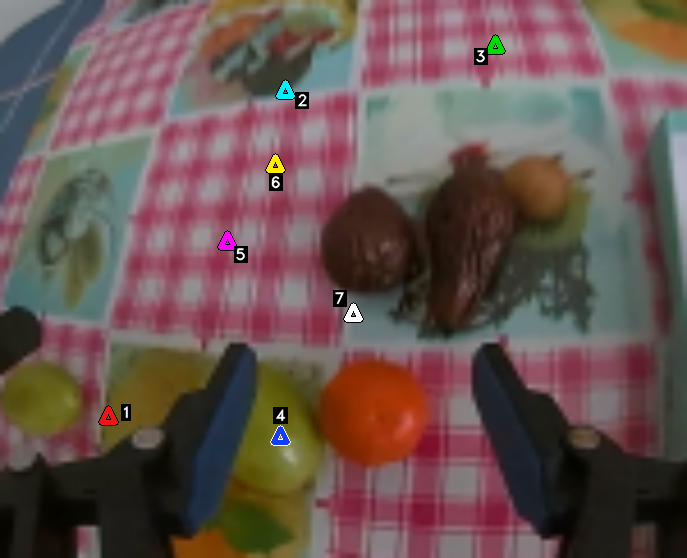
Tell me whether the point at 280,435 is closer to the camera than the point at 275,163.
Yes.
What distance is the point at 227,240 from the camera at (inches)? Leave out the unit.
8.1
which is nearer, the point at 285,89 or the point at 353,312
point at 353,312
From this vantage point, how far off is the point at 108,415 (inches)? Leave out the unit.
7.6
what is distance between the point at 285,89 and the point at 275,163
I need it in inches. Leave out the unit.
1.9
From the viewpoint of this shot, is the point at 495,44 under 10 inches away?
Yes.
